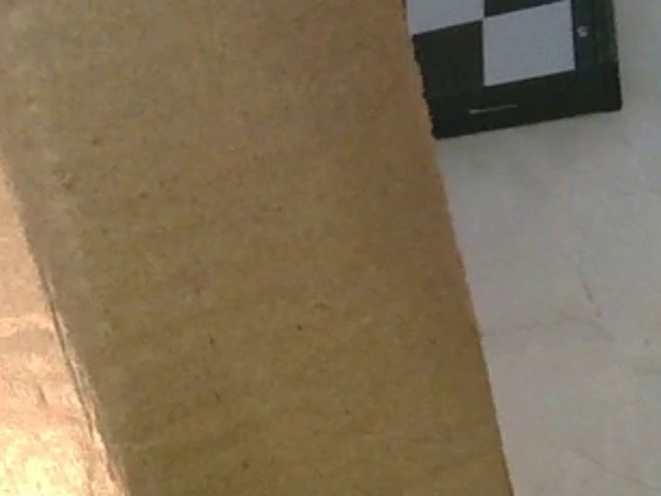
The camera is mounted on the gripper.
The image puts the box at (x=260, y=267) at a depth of 0.09 m.
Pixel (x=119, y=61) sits 0.08 m from the camera.
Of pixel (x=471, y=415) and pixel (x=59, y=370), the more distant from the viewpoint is pixel (x=471, y=415).
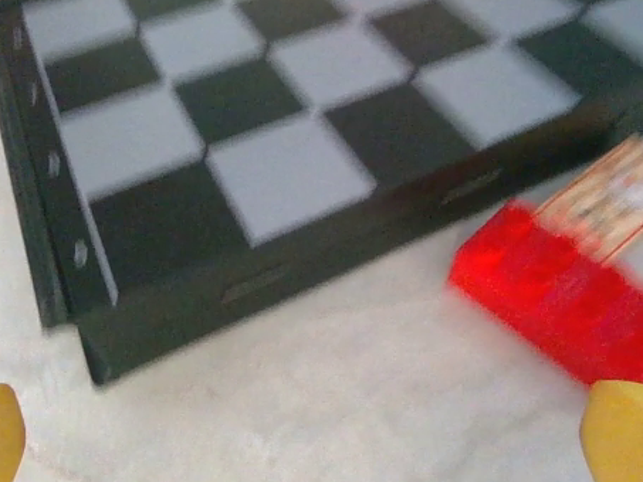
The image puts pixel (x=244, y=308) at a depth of 0.18 m.
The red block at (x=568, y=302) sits 0.17 m from the camera.
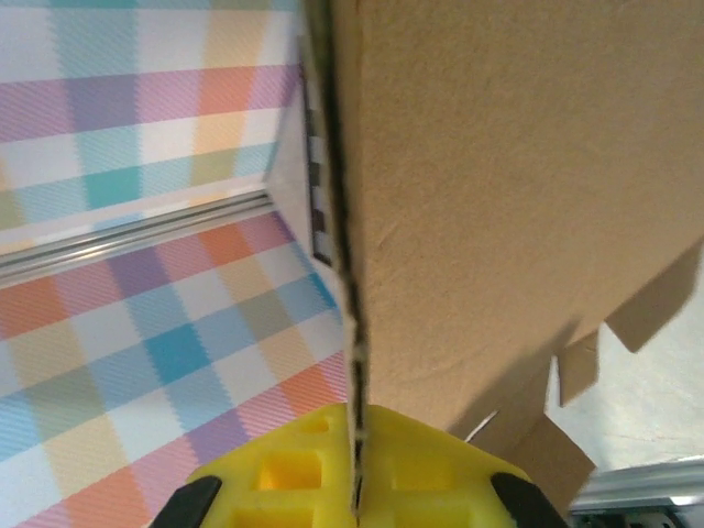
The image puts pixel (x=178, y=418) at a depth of 0.70 m.
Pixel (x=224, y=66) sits 0.63 m from the camera.
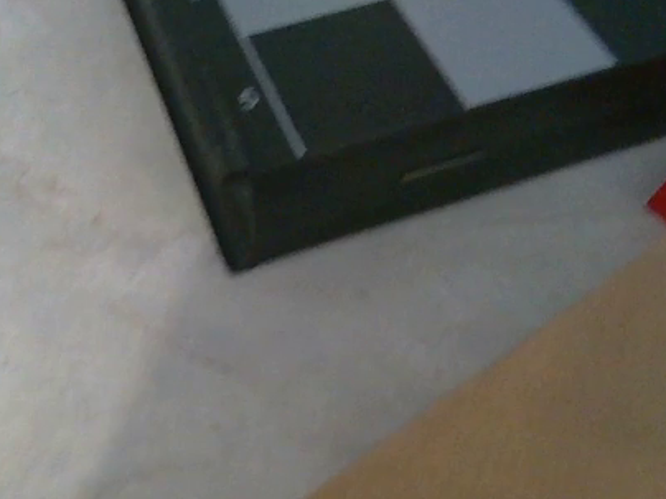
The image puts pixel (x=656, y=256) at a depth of 0.13 m.
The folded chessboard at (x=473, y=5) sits 0.17 m from the camera.
